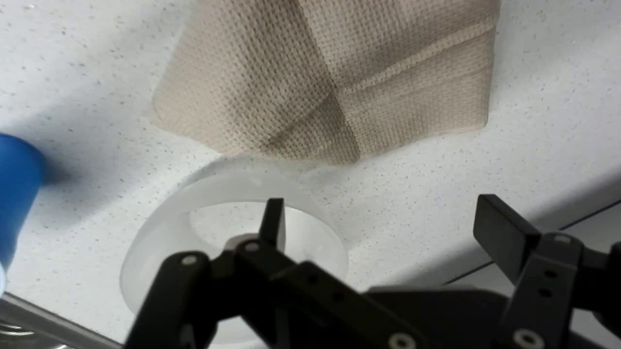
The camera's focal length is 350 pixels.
<question>What's the front-to-back distance from the towel @ [330, 82] to pixel [20, 239], relative to the camera (cm)? Format: JSON</question>
<answer>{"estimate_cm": 4.6}</answer>
<question>Give me the depth of pixel [475, 249]. (Unit: cm) Format: JSON</question>
<answer>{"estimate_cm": 51.8}</answer>
